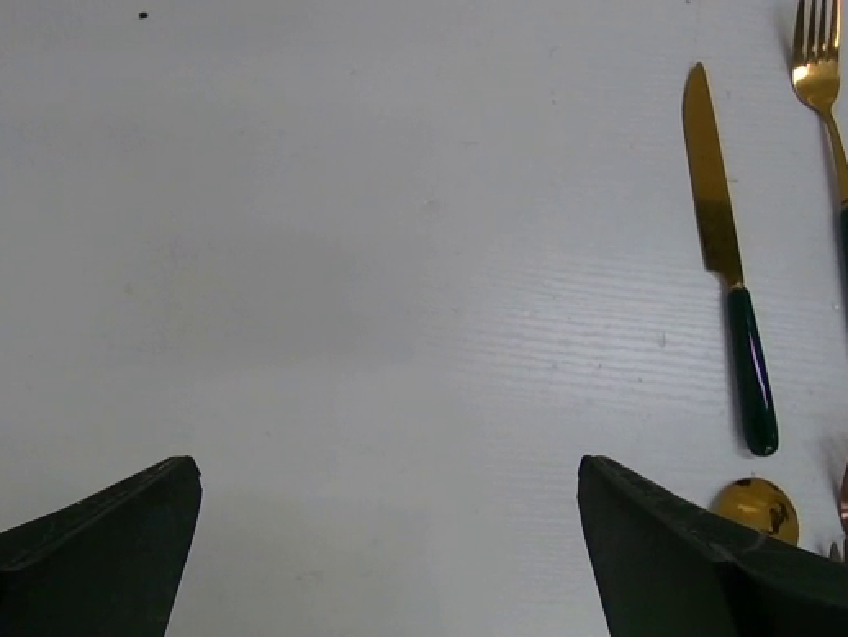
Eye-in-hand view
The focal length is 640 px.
(1) Would a 8 centimeters advance of the TCP along its approach vector fall short of the gold knife at column 730, row 244?
Solution: yes
(2) In this picture, the gold knife at column 730, row 244 is left of the gripper or right? Reply in plain English.
Solution: Right!
